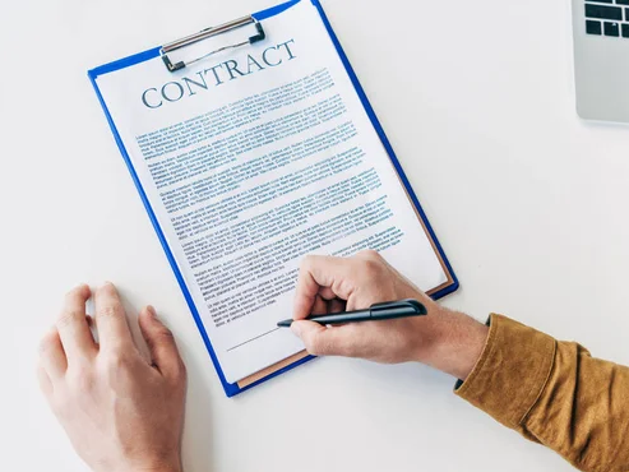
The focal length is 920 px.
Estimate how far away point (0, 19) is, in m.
0.85
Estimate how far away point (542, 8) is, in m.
0.94
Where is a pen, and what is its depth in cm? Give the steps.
Pixel: (369, 314)
Endpoints: (278, 324), (425, 308)
Apparent span = sqrt((425 - 278)**2 + (324 - 308)**2) = 148 px
Real span ~ 11.9 cm
Distance = focal length * real span / apparent span = 920 * 11.9 / 148 = 74.0 cm
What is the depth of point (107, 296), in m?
0.81
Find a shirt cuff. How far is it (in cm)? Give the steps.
Pixel: (509, 371)
Endpoints: (491, 415), (528, 328)
Apparent span = sqrt((528 - 491)**2 + (415 - 328)**2) = 95 px
Real span ~ 8.4 cm
Distance = focal length * real span / apparent span = 920 * 8.4 / 95 = 81.3 cm
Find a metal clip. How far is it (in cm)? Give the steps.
Pixel: (207, 36)
Endpoints: (162, 58), (260, 24)
Apparent span = sqrt((260 - 162)**2 + (58 - 24)**2) = 104 px
Real span ~ 9.8 cm
Distance = focal length * real span / apparent span = 920 * 9.8 / 104 = 86.7 cm
